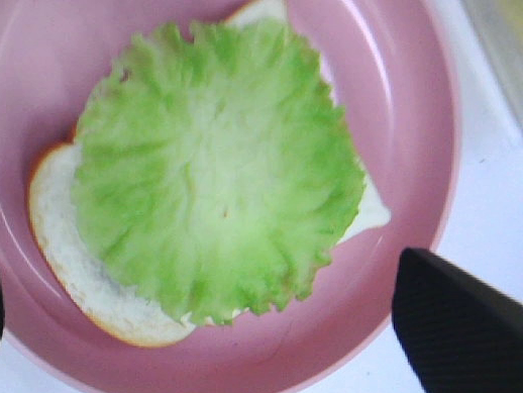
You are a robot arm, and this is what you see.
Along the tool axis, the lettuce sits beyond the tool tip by 79 mm.
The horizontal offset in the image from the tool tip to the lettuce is 9 mm to the right.
